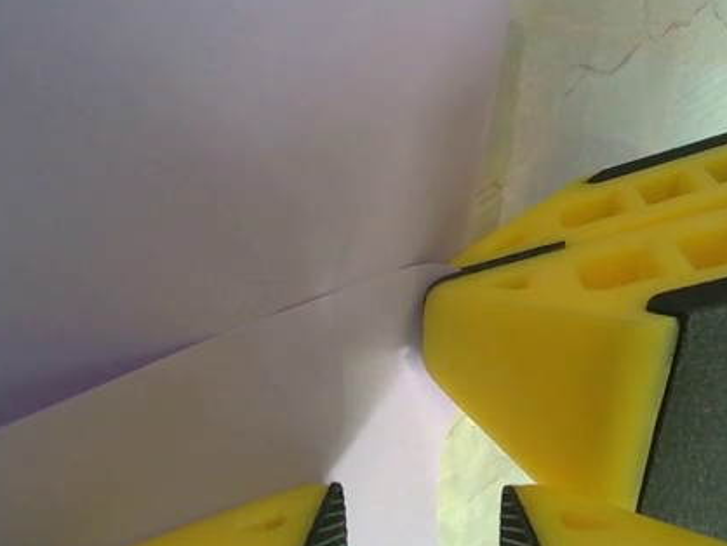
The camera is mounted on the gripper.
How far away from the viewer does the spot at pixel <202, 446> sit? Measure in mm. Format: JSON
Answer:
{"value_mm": 83}
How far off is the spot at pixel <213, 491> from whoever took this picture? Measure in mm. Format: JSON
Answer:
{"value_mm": 87}
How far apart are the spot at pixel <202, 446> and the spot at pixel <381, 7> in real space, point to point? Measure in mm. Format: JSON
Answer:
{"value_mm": 56}
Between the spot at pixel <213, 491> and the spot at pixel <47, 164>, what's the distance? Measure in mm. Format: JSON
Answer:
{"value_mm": 47}
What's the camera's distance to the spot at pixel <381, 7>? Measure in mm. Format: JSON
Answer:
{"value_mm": 80}
